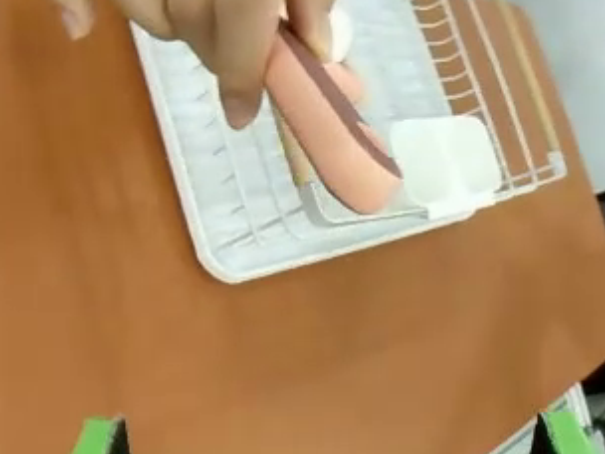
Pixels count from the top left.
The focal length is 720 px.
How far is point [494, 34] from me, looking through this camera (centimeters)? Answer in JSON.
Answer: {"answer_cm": 104.8}
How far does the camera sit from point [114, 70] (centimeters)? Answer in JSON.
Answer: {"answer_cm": 58.8}
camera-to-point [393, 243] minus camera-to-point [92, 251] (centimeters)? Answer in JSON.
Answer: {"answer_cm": 22.7}
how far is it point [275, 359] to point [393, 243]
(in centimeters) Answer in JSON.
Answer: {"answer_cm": 20.9}
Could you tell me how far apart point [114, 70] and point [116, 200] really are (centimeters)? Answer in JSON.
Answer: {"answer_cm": 11.5}
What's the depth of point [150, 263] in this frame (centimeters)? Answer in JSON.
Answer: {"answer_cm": 56.1}
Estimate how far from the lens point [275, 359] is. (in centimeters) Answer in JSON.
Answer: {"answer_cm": 61.6}
